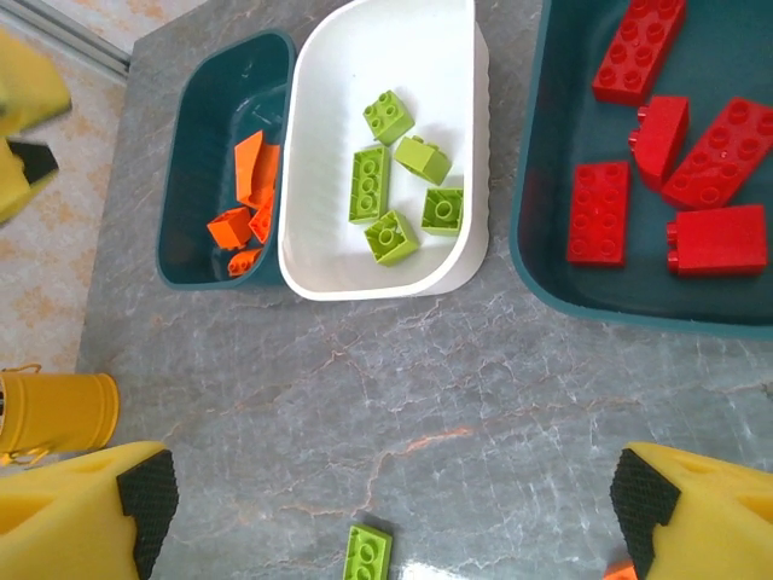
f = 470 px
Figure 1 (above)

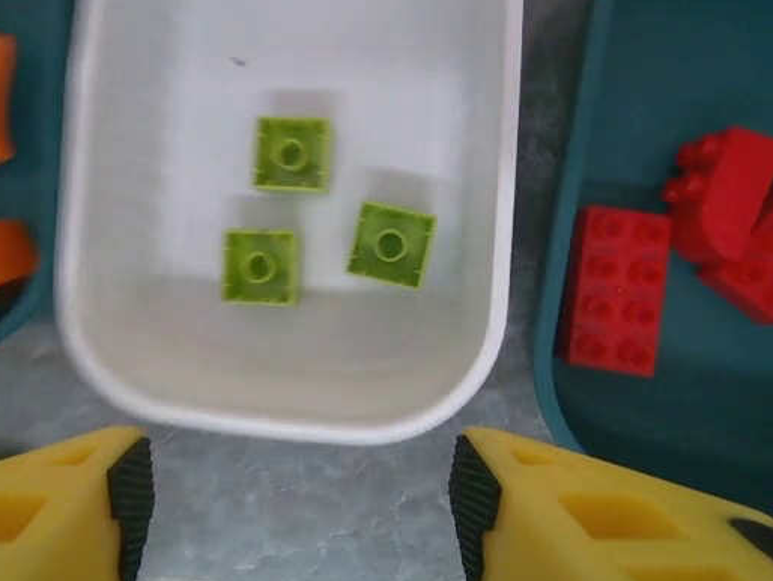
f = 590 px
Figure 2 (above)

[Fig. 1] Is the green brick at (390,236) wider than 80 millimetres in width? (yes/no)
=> no
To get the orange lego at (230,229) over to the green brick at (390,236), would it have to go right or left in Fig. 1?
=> right
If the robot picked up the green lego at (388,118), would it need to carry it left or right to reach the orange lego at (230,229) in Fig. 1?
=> left
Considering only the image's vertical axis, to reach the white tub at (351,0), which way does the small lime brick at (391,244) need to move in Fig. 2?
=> up
